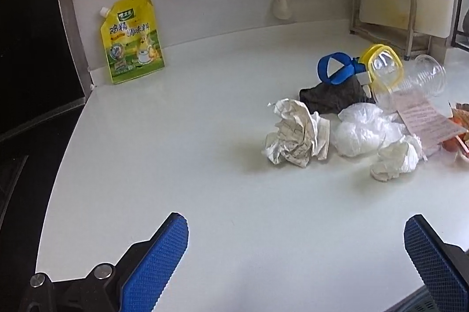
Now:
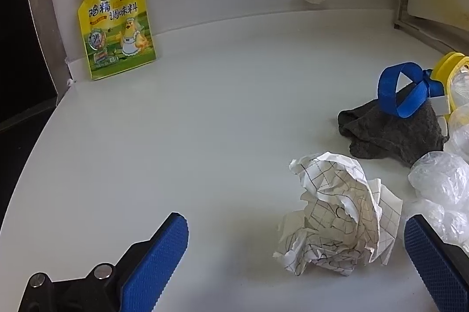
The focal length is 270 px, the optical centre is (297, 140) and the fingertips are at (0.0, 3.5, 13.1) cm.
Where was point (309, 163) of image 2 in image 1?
[277, 101]
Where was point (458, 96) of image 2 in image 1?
[379, 71]
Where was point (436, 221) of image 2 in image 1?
[350, 131]
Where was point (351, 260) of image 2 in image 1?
[304, 153]
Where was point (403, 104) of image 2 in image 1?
[335, 76]
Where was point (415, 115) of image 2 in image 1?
[344, 83]
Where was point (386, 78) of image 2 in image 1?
[322, 61]
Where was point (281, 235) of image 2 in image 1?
[265, 145]
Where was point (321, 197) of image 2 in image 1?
[284, 116]
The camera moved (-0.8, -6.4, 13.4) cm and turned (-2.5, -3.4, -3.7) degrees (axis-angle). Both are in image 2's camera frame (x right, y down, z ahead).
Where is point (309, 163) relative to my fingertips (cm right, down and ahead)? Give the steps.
Same point in image 1: (277, 101)
Lens distortion: small
Corrected for the turn = (277, 101) rotated by (2.5, 3.4, 3.7) degrees = (296, 88)
Parallax in y = 88 - 163 = -75 px
Pixels from centre = 88 - 140 = -52 px
Depth = (focal length * move down - pixels from centre * move ahead) / parallax = (270 * (-6.4) - (-52) * 13.4) / (-75) = (-1728 - (-696.8)) / (-75) = -1031.2 / (-75) = 13.7 cm
Right of the camera = (x - centre x) * depth / focal length = (309 - 297) * 13.7 / 270 = 0.6 cm
Down from the camera = (y - centre y) * depth / focal length = (163 - 140) * 13.7 / 270 = 1.2 cm
Offset = (right, down, depth) - fingertips = (0.6, 1.2, 13.7) - (0.0, 3.5, 13.1) = (0.6, -2.3, 0.6) cm
If I closed now, would that point be between the fingertips? no
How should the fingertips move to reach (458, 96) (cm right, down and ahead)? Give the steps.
Same point in image 1: (379, 71)
Lens distortion: too large to triangulate
Estimated depth ~ 22.5 cm
Right of the camera ~ 15.6 cm
Down from the camera ~ -4.3 cm
Offset = (right, down, depth) - fingertips = (15.6, -4.3, 22.5) - (0.0, 3.5, 13.1) = (15.6, -7.8, 9.4) cm
If I closed now, would that point be between the fingertips? no
